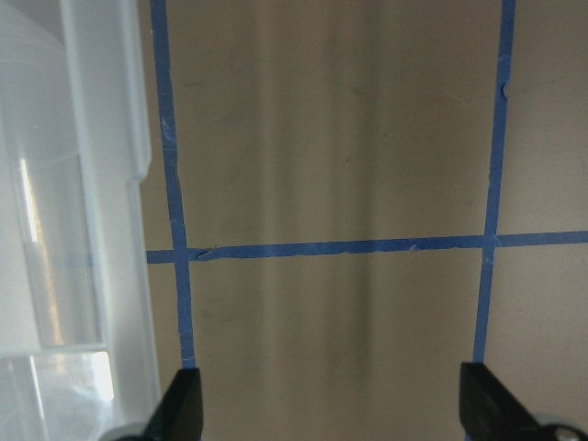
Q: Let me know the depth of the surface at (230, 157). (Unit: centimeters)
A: 30.0 centimeters
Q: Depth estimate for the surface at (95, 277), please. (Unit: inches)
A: 11.9 inches
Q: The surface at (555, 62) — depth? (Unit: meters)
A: 0.305 meters
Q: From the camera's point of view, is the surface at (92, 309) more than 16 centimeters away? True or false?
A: true
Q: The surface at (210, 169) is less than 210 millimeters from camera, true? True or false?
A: false
